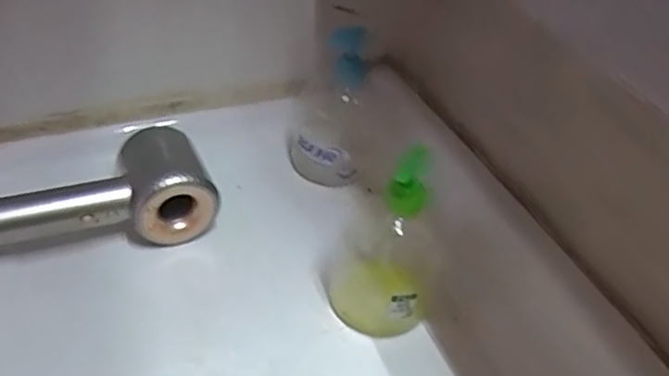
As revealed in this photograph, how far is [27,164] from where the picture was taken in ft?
2.048

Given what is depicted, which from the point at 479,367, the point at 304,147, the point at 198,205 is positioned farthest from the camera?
the point at 304,147

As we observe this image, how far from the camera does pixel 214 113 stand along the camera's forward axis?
0.674m

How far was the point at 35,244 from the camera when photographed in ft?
1.804

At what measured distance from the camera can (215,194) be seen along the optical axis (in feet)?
1.886

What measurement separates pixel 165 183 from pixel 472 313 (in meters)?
0.276

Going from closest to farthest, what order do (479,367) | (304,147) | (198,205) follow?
(479,367) → (198,205) → (304,147)

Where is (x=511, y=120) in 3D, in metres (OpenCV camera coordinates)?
(0.191, -0.072, 0.702)

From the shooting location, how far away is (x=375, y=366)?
1.684ft

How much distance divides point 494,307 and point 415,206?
139 mm

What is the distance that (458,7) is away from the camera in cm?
66.3

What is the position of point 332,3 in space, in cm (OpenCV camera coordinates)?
(-0.2, -18.9, 66.7)

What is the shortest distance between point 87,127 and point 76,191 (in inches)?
4.85

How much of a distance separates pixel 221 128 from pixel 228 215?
9.9 cm

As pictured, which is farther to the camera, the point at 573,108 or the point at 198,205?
the point at 573,108

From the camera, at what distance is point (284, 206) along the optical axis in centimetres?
64.6

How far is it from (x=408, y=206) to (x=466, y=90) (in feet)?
0.947

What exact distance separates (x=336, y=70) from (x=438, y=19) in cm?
14.5

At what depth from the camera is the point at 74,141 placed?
0.640 m

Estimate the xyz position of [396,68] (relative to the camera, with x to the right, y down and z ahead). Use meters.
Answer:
(0.067, -0.130, 0.706)

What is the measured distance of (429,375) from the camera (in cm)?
51.0

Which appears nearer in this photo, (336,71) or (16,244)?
(16,244)

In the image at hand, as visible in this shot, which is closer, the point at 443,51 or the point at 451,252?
the point at 451,252
